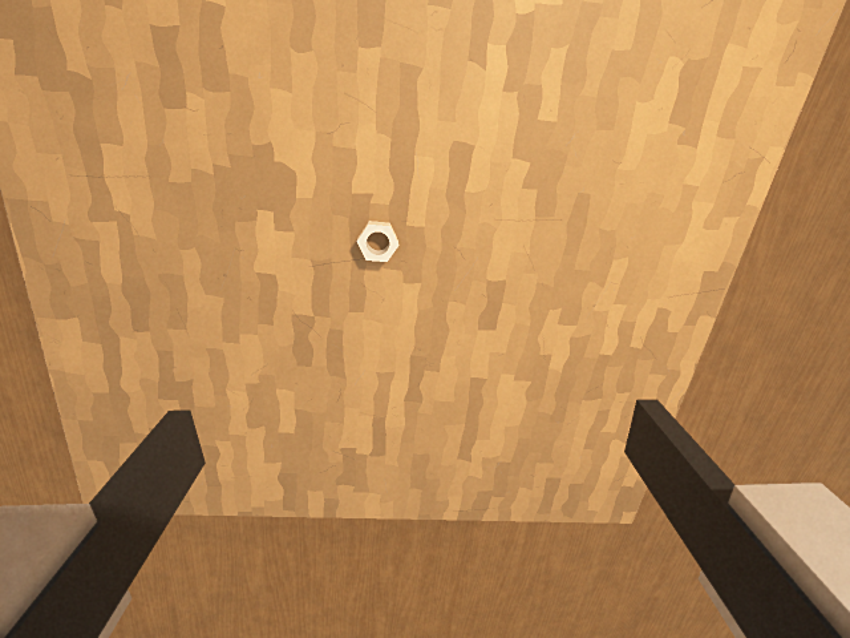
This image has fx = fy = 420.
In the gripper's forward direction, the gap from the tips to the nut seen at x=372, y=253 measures 21.0cm.
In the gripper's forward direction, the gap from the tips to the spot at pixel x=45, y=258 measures 21.2cm.
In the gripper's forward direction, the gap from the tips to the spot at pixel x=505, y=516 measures 22.3cm.
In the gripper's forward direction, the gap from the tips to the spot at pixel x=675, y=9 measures 23.5cm.
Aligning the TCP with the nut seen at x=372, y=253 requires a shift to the left.
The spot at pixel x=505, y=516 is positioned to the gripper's right.
